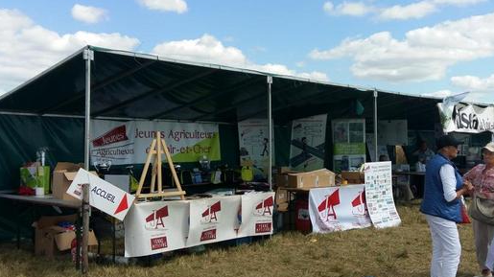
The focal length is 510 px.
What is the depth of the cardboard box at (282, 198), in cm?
875.0
